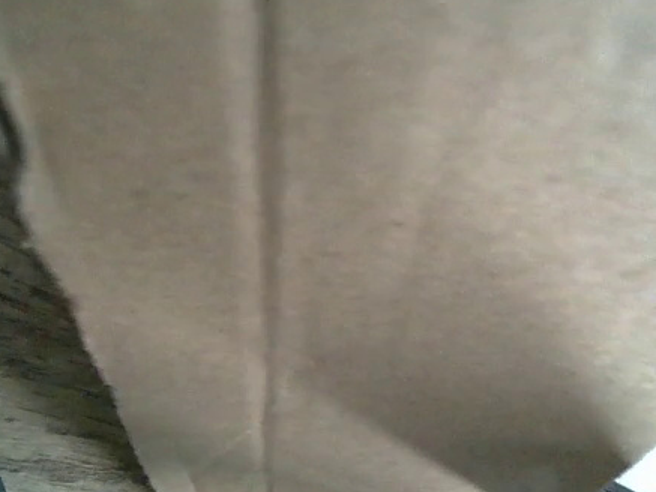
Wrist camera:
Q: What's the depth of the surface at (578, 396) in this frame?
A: About 6.4 cm from the camera.
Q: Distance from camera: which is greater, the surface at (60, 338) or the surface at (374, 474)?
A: The surface at (60, 338) is deeper.
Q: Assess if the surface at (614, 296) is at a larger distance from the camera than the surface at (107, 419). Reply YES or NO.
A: NO
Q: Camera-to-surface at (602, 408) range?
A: 6.5 cm.
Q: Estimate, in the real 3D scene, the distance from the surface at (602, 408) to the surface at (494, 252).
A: That's roughly 2.6 cm.
